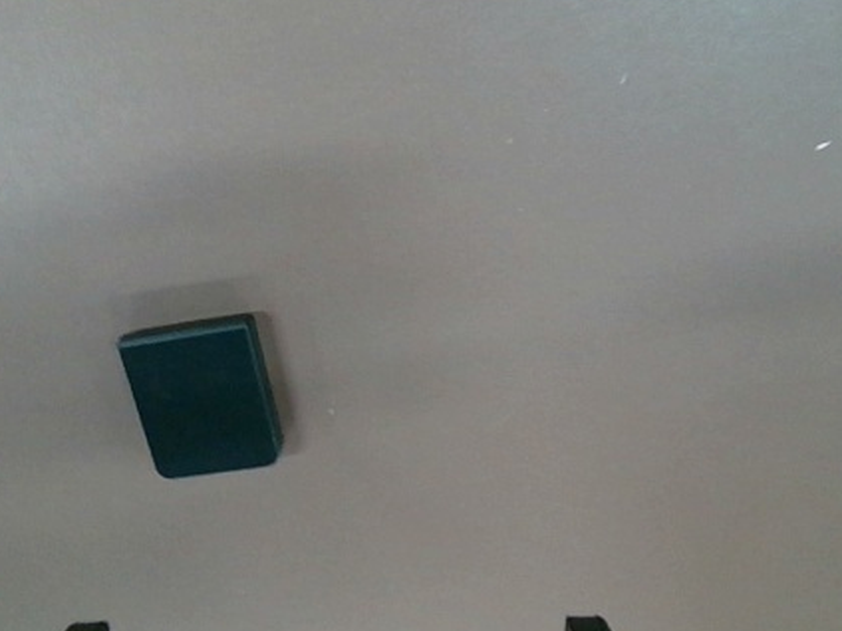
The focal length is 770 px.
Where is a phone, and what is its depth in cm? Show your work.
Location: (201, 393)
Endpoints: (184, 324), (221, 470)
Apparent size = √((221 − 184)² + (470 − 324)²) = 151 px
Actual size ≈ 8.3 cm
Depth = focal length × actual size ÷ apparent size = 770 × 8.3 ÷ 151 = 42.3 cm
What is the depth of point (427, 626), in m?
0.47
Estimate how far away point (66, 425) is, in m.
0.44
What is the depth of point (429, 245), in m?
0.39
